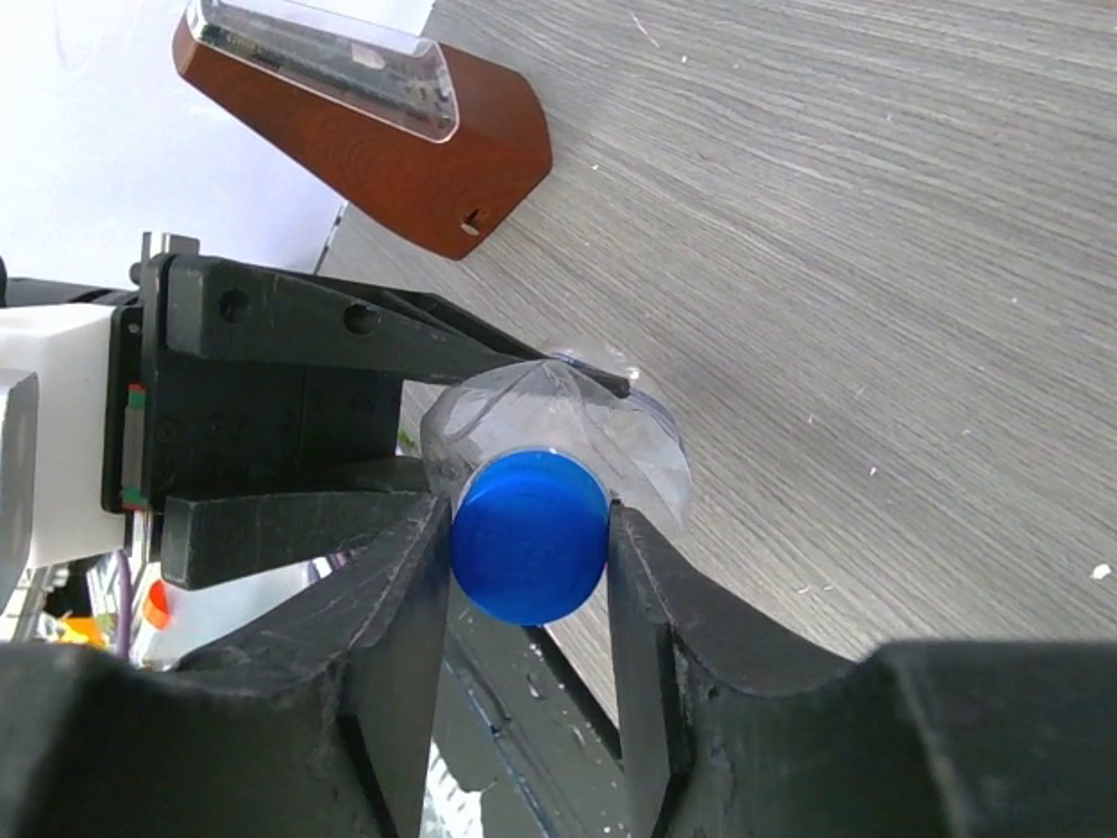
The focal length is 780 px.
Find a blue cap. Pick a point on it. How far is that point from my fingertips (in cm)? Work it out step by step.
Where the fingertips would meet: at (526, 519), depth ≈ 14.9 cm
Blue cap: at (529, 519), depth ≈ 14.0 cm
Forward = object depth − fingertip depth = 14.0 − 14.9 = -0.9 cm
Right of the fingertips ≈ 0.1 cm
Down from the fingertips ≈ -0.1 cm
Distance = √(forward² + right² + down²) = √((-0.9)² + 0.1² + (-0.1)²) = 0.9 cm
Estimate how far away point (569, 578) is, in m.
0.142
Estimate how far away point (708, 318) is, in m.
0.367
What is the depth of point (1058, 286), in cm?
26.1
